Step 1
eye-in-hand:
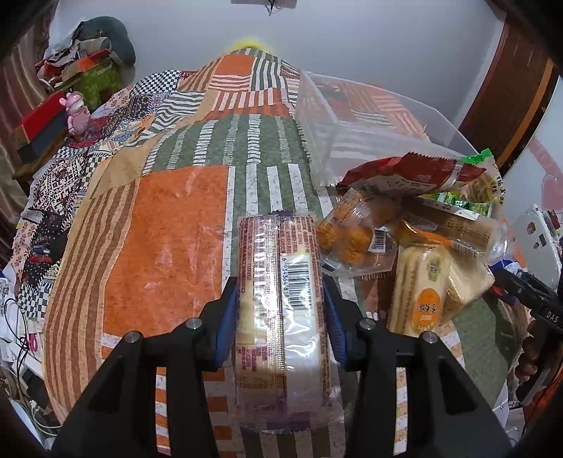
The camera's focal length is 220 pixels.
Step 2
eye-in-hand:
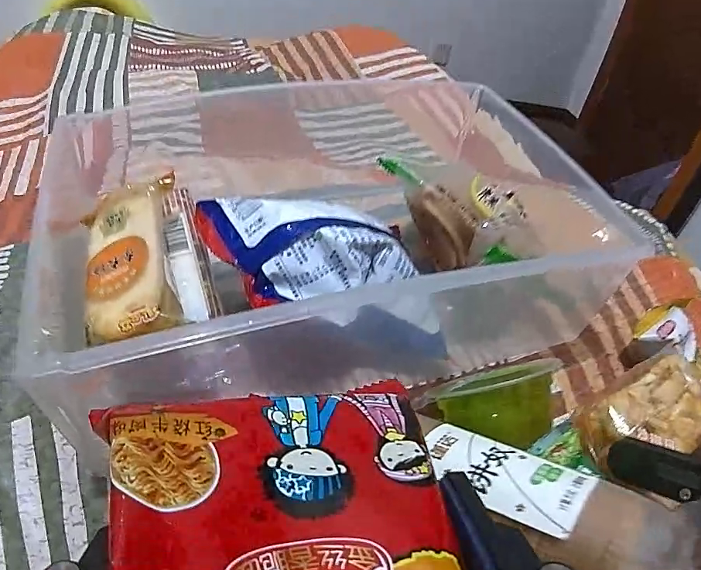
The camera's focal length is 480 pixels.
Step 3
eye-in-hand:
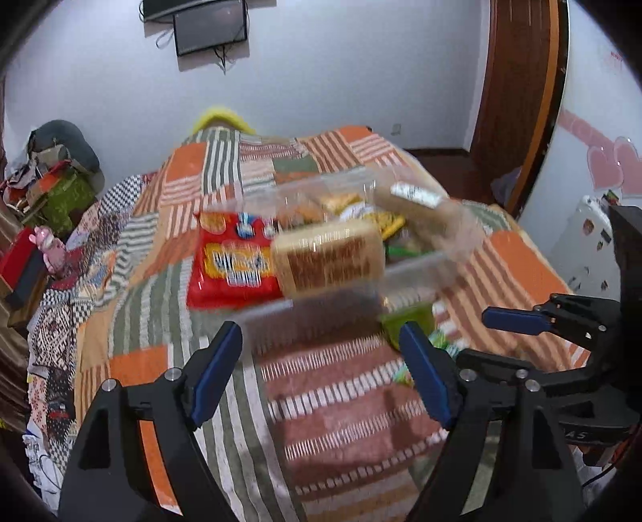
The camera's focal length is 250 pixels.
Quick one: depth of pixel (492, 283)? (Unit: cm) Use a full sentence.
In camera coordinates, pixel (492, 283) has a depth of 24.5 cm.
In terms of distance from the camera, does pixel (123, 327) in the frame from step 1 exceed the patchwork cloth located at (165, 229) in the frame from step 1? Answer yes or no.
No
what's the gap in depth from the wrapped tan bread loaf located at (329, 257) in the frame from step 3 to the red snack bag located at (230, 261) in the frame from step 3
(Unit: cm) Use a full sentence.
With the wrapped tan bread loaf located at (329, 257) in the frame from step 3 set to zero depth, the red snack bag located at (230, 261) in the frame from step 3 sits at 2.5 cm.
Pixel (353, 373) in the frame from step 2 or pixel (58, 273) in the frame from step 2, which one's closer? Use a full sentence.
Between pixel (58, 273) in the frame from step 2 and pixel (353, 373) in the frame from step 2, the one that comes first in depth is pixel (58, 273) in the frame from step 2.
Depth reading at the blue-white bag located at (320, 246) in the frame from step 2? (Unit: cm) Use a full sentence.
The blue-white bag located at (320, 246) in the frame from step 2 has a depth from the camera of 18.2 cm.
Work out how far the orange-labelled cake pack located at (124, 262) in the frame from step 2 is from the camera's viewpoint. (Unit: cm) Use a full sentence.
From the lens, the orange-labelled cake pack located at (124, 262) in the frame from step 2 is about 16.7 cm away.
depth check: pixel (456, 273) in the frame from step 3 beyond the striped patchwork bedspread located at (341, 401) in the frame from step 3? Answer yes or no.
Yes
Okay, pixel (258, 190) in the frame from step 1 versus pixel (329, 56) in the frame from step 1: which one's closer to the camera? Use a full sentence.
Checking pixel (258, 190) in the frame from step 1 against pixel (329, 56) in the frame from step 1, the one with less depth is pixel (258, 190) in the frame from step 1.
